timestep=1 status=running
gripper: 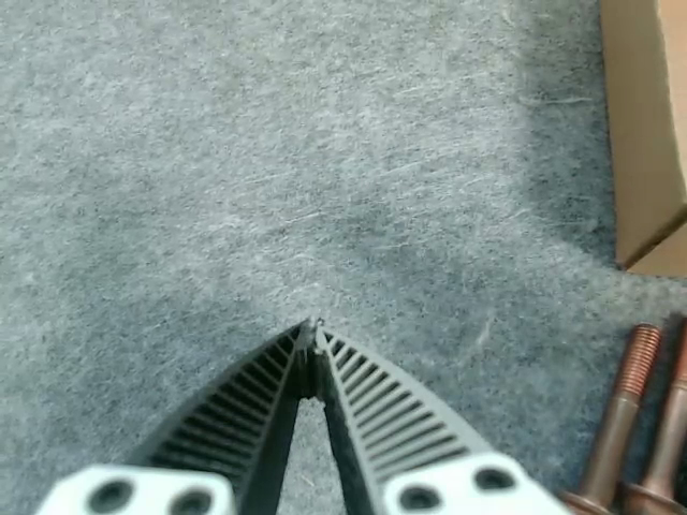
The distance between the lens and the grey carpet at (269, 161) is 8.9 inches.
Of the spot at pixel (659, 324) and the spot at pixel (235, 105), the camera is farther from the spot at pixel (235, 105).
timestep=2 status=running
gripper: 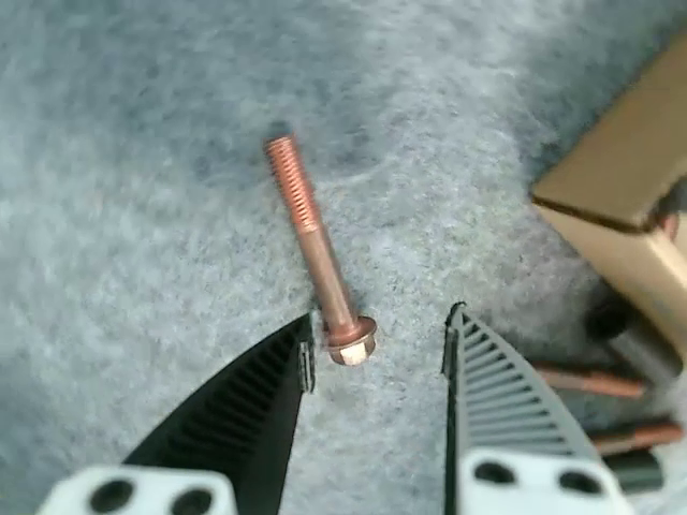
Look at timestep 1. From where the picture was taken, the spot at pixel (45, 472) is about 7.3 inches away.
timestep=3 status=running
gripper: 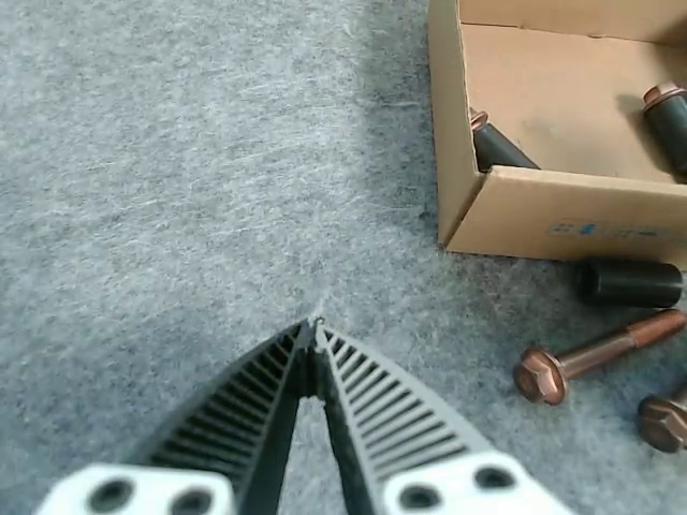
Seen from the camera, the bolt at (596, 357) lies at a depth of 6.9 inches.
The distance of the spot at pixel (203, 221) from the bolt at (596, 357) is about 6.3 inches.
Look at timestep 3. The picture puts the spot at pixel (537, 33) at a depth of 10.4 inches.
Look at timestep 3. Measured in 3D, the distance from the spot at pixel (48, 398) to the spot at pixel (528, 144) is 8.8 inches.
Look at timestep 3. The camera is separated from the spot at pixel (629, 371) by 7.2 inches.
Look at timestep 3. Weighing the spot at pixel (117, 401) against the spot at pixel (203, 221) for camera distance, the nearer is the spot at pixel (117, 401).
